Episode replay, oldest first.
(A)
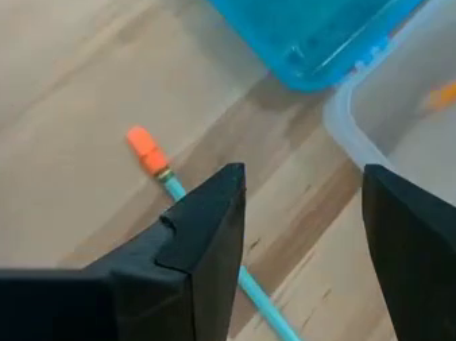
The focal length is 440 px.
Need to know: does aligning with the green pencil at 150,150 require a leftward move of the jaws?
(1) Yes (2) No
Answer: 1
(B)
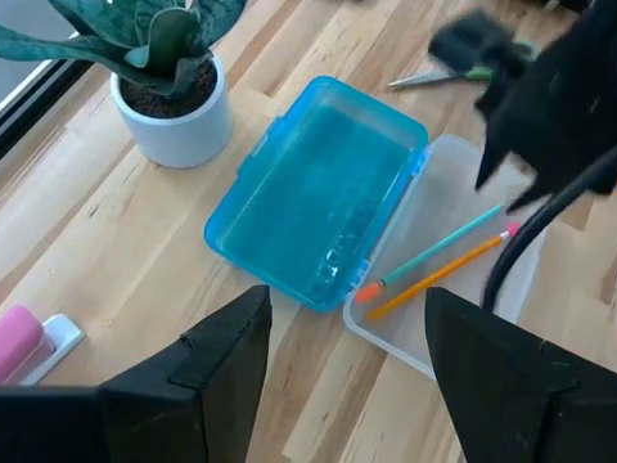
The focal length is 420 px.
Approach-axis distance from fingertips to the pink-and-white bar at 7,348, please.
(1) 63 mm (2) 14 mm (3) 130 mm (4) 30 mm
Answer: 3
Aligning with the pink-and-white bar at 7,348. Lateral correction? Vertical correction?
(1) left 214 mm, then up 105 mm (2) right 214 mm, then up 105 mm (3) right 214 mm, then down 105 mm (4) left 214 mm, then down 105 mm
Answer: 4
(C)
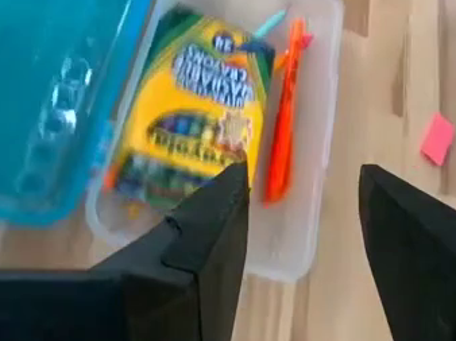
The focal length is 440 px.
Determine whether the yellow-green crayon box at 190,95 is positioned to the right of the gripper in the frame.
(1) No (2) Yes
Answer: 1
